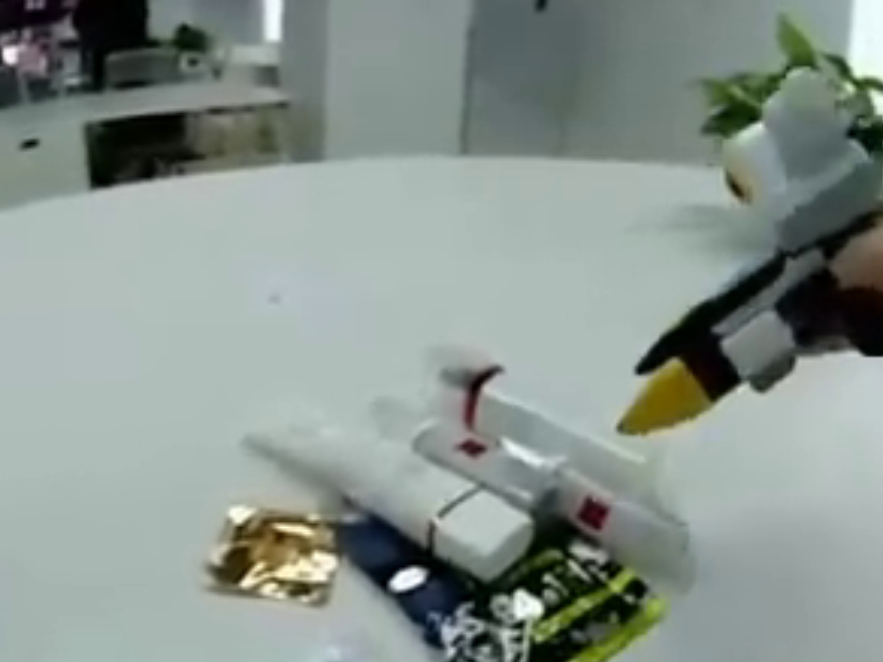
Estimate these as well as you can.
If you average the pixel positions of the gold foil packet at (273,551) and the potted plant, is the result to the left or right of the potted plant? left
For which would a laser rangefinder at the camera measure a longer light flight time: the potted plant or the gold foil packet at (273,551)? the potted plant
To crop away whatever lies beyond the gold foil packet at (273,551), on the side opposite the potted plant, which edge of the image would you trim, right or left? left
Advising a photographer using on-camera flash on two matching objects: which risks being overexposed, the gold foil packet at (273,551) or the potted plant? the gold foil packet
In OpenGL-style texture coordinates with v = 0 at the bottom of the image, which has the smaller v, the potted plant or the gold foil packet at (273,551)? the gold foil packet
